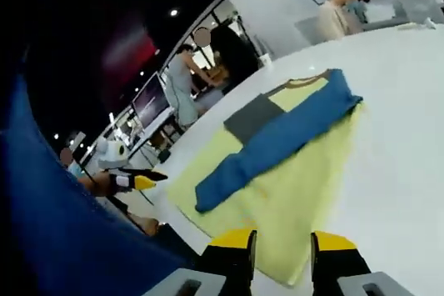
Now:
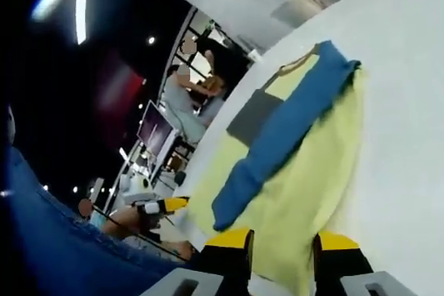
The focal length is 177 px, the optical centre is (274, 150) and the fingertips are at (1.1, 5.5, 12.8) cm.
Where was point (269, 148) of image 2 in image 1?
[262, 151]
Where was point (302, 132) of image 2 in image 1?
[297, 145]
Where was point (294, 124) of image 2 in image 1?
[290, 136]
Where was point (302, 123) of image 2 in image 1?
[298, 138]
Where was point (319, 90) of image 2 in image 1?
[320, 112]
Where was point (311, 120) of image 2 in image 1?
[307, 137]
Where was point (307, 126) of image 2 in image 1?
[302, 141]
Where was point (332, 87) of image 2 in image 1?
[333, 114]
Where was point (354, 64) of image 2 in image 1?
[357, 99]
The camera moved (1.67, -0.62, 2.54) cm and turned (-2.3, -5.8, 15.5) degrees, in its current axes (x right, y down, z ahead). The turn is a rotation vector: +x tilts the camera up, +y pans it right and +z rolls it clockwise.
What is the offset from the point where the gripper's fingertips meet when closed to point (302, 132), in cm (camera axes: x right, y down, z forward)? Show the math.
In image 1: (297, 145)
Lens distortion: small
Corrected for the turn = (297, 145) rotated by (2.3, 5.8, -15.5) degrees = (312, 129)
Parallax in x = 312 − 302 = 10 px
Pixels from centre = 312 − 274 = 38 px
Depth = (focal length × move right − pixels from centre × move ahead) ÷ parallax = (177 × 1.67 − 38 × 2.54) ÷ 10 = (295.59 − 96.52) ÷ 10 = 199.07 ÷ 10 = 19.9 cm
Right of the camera ≈ 3.3 cm
Down from the camera ≈ -2.1 cm
Offset = (right, down, depth) − fingertips = (3.3, -2.1, 19.9) − (1.1, 5.5, 12.8) = (2.2, -7.6, 7.1) cm
Between the fingers? no
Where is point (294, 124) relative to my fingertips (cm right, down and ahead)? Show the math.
In image 1: (290, 136)
Lens distortion: small
Corrected for the turn = (290, 136) rotated by (2.3, 5.8, -15.5) degrees = (303, 122)
Parallax in x = 303 − 294 = 9 px, too small to triangulate
Estimated depth ≈ 22.7 cm
Right of the camera = (x − centre x) × depth ÷ focal length = (294 − 274) × 22.7 ÷ 177 = 2.6 cm
Down from the camera = (y − centre y) × depth ÷ focal length = (124 − 150) × 22.7 ÷ 177 = -3.3 cm
Offset = (right, down, depth) − fingertips = (2.6, -3.3, 22.7) − (1.1, 5.5, 12.8) = (1.5, -8.8, 9.9) cm
Between the fingers? no
